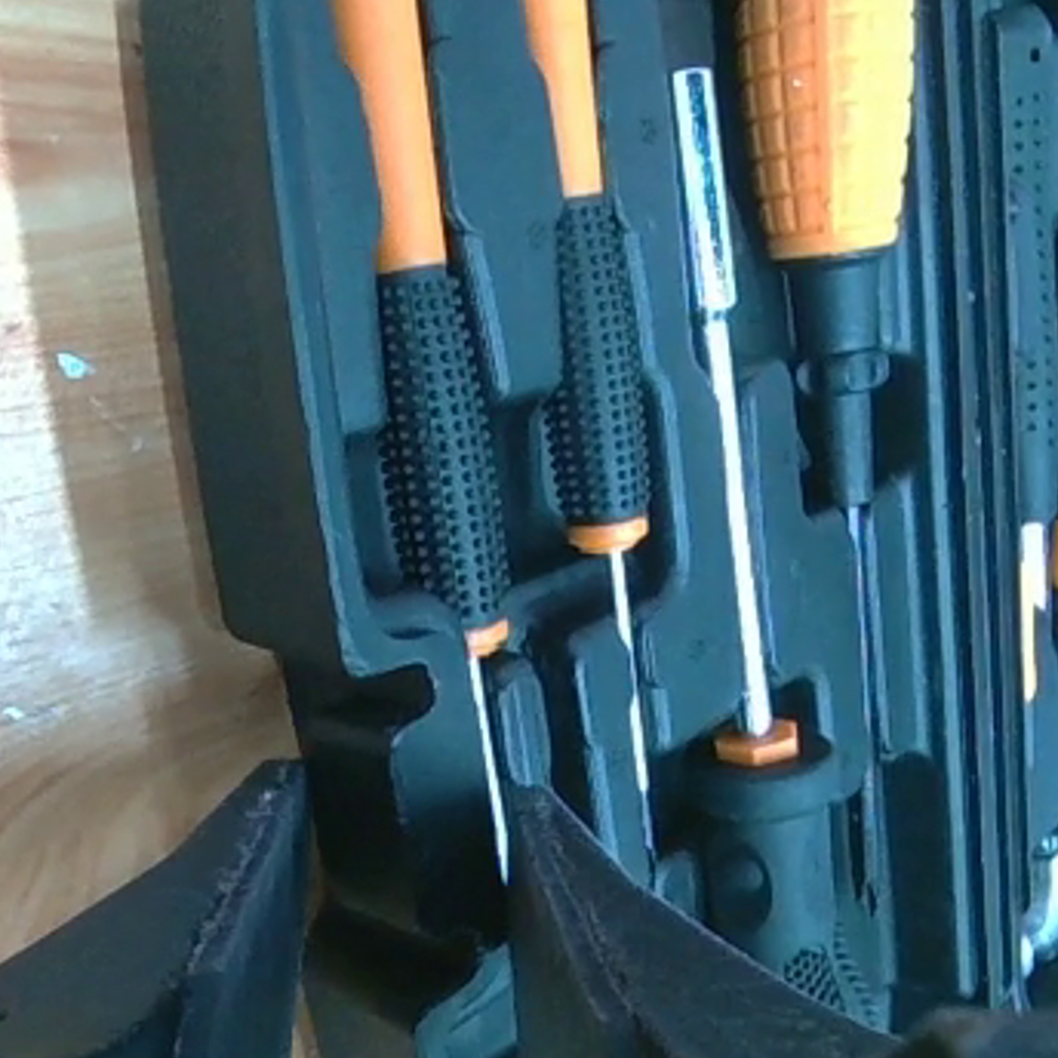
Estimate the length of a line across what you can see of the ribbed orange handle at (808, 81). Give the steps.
Real size ≈ 2.6 cm
Edge pixels: (742, 81), (911, 81)
Size in the image = 911 - 742 = 169 px
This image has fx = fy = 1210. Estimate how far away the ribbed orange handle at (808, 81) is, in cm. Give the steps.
Distance = focal length · real size / size in the image = 1210 · 2.6 / 169 = 18.6 cm
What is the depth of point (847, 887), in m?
0.228
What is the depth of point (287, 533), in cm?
12.9
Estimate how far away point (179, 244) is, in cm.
13.3
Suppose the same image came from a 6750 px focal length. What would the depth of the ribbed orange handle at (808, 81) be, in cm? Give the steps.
Distance = focal length · real size / size in the image = 6750 · 2.6 / 169 = 103.8 cm
